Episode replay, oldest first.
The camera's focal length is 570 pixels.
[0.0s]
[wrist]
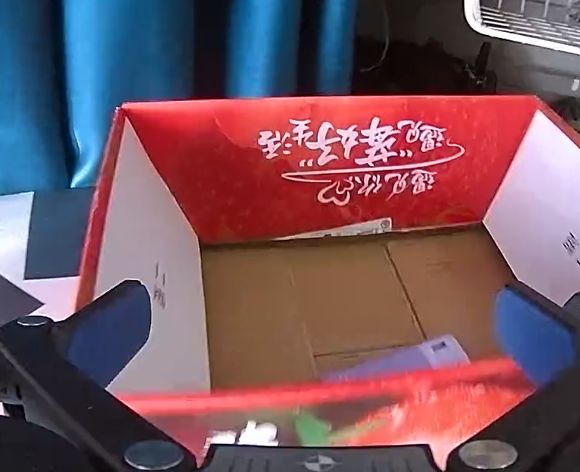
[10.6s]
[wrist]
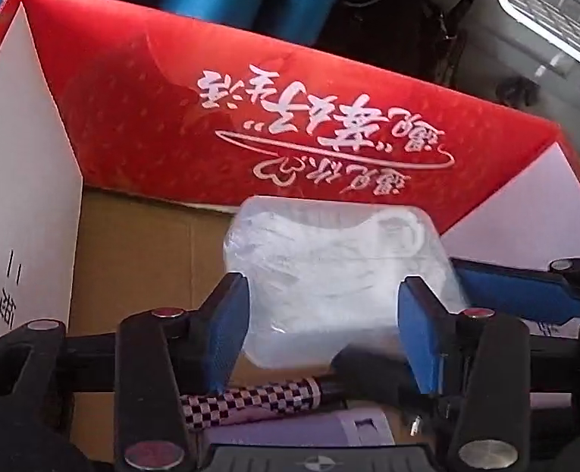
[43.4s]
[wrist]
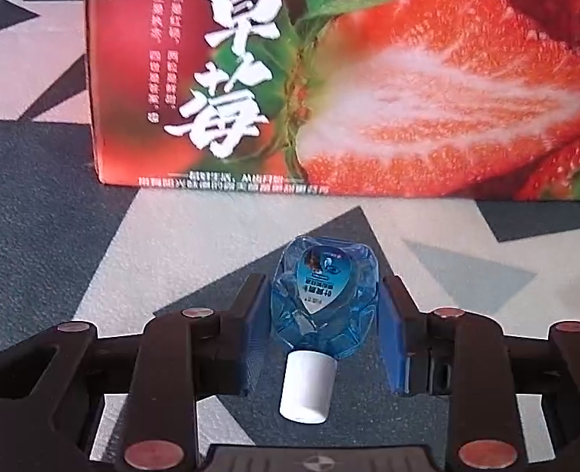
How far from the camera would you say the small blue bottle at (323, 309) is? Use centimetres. 13.9 cm
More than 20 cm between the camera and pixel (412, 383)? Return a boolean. false
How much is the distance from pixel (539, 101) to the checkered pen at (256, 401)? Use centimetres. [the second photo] 90.1 cm
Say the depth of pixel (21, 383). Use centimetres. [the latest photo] 8.4 cm
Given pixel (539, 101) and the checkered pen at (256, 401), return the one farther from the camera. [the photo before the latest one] pixel (539, 101)
